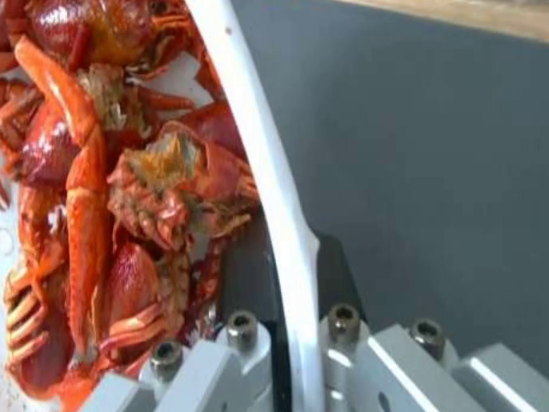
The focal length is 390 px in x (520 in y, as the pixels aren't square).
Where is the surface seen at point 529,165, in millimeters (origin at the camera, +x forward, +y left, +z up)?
(248, -154, 19)

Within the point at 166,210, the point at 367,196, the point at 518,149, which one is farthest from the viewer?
the point at 367,196

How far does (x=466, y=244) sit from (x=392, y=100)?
0.091 m

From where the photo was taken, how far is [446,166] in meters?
0.276

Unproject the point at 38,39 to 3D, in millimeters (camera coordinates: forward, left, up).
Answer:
(134, 85, 45)

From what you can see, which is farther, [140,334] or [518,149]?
[518,149]

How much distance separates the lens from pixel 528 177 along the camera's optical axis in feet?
0.819

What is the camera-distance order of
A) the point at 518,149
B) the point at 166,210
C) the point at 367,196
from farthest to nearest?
the point at 367,196 → the point at 518,149 → the point at 166,210

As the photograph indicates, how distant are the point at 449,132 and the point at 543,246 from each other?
0.076m

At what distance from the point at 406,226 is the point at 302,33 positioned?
0.140 m

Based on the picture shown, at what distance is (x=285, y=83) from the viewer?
1.102 ft

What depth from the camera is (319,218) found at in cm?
34.7

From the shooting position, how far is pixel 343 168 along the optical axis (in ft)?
1.057

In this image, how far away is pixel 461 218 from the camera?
0.278m

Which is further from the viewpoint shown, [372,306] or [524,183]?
[372,306]

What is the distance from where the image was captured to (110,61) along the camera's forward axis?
5.32 inches

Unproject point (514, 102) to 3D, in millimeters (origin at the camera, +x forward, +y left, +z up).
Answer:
(245, -144, 47)

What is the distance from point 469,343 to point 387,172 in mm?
109

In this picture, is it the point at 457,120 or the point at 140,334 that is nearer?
the point at 140,334

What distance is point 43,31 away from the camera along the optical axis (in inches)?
5.19

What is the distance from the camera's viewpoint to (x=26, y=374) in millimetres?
154

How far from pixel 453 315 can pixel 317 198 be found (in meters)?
0.123

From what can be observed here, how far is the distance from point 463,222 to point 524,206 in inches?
1.41
